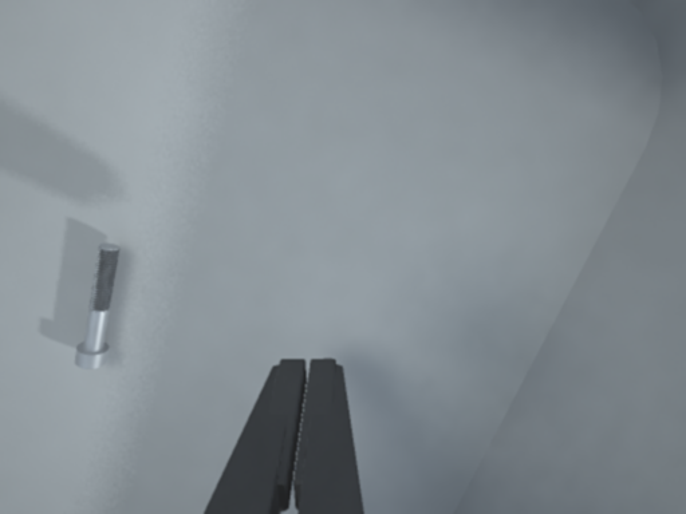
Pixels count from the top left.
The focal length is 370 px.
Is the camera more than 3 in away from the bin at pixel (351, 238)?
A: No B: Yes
B
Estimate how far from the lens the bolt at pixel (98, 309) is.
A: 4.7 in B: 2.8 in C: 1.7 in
A
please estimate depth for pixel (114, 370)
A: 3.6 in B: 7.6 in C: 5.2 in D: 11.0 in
C
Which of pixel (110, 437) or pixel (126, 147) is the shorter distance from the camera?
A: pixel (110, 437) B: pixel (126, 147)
B
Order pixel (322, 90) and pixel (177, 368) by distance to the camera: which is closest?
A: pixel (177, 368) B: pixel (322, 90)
B
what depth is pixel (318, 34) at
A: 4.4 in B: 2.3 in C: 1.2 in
A
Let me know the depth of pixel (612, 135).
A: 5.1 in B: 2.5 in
A
